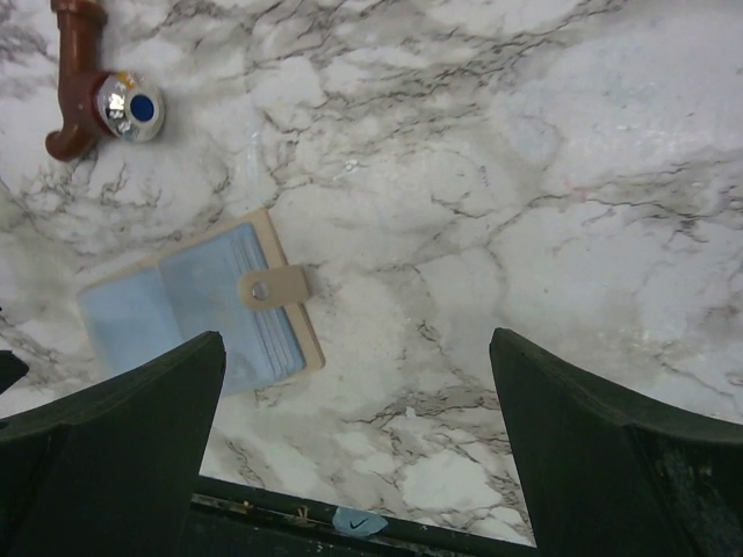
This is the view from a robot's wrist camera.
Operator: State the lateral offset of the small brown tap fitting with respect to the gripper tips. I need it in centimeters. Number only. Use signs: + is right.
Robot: -16.6
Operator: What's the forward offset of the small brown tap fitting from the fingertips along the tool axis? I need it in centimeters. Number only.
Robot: 21.3
